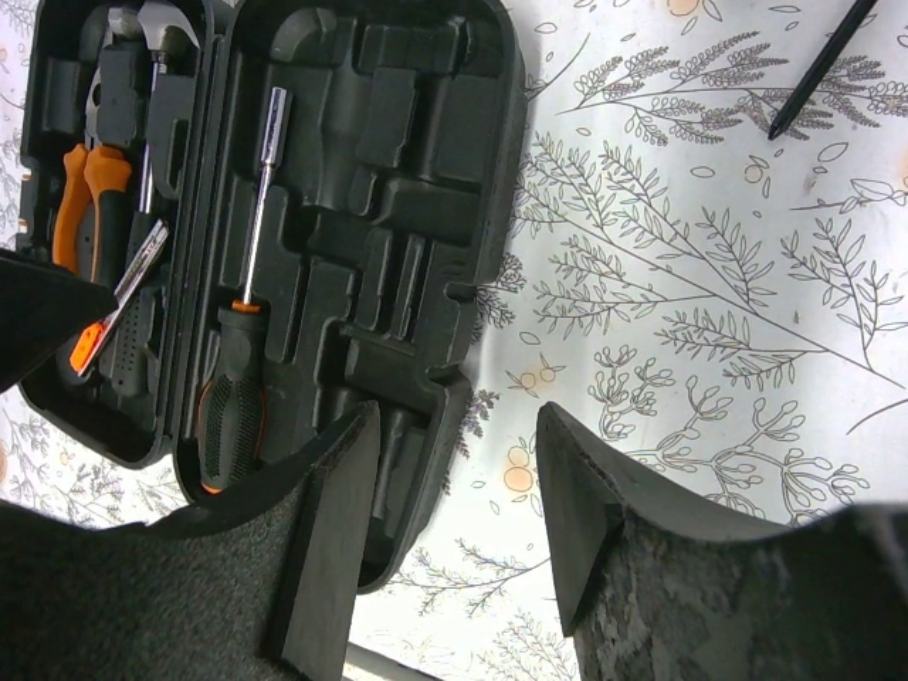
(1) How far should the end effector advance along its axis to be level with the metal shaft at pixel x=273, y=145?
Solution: approximately 5.9 in
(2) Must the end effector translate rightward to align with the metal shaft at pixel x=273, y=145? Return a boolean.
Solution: false
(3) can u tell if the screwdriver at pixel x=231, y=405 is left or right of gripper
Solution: left
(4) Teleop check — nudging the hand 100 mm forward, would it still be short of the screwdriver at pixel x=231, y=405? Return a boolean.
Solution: false
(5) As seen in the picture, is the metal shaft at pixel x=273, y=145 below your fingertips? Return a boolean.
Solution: false
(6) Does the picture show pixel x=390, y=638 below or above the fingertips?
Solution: below
